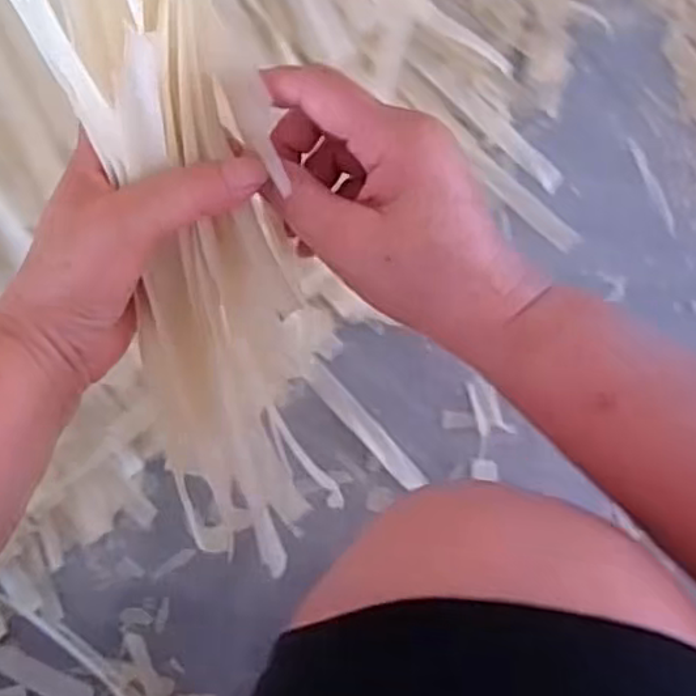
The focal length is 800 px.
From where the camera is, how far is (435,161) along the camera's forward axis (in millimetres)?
299

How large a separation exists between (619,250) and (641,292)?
34 millimetres

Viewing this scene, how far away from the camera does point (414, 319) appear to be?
308 millimetres

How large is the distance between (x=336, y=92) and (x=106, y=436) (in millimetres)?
362

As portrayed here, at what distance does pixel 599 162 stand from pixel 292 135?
0.35 metres

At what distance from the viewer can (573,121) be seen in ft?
2.05

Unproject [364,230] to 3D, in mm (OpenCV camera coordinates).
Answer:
(5, -44, 300)

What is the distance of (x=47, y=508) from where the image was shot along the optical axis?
58.3cm

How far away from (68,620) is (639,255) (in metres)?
0.50

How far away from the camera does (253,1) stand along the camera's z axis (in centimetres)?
56.0

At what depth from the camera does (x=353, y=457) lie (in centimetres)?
61.4

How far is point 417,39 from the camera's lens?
59.0 cm

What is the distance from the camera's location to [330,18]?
22.26 inches

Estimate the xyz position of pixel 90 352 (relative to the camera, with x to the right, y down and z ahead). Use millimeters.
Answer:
(-103, 2, 313)

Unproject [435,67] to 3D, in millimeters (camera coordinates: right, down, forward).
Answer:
(63, -211, 595)

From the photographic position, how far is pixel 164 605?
2.013ft
